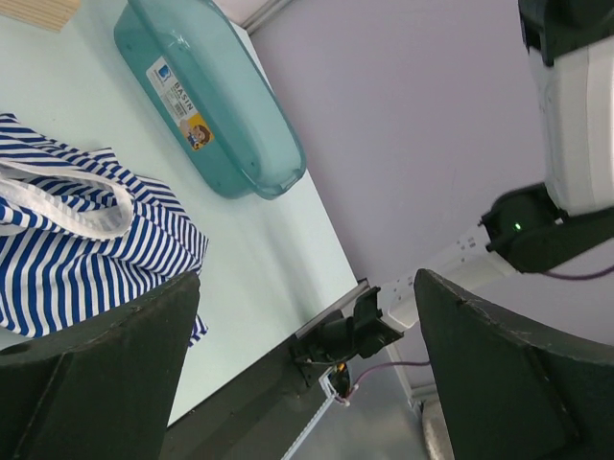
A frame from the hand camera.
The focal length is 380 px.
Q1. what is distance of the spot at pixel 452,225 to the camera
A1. 0.849 m

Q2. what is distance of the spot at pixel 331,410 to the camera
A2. 0.610 m

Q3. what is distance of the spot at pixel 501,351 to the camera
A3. 0.082 m

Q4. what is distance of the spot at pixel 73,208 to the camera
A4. 0.320 m

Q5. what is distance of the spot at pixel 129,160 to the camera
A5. 0.467 m

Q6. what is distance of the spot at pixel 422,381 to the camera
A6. 0.910 m

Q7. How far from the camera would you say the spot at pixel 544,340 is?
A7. 0.077 m

